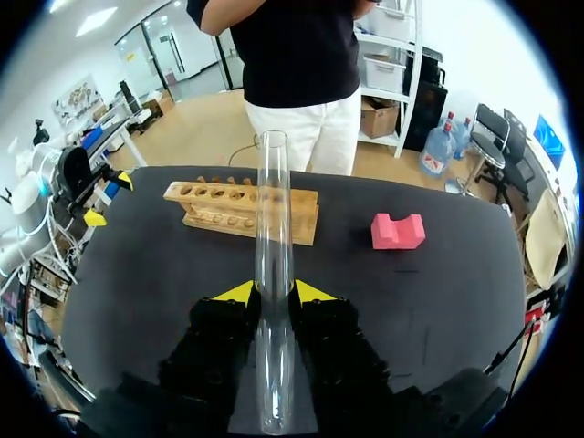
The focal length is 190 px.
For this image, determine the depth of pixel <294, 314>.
approximately 90 mm
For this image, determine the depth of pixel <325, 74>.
approximately 381 mm
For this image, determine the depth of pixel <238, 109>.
approximately 2311 mm
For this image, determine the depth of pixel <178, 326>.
approximately 230 mm
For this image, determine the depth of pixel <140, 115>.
approximately 2425 mm
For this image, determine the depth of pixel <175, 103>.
approximately 3134 mm
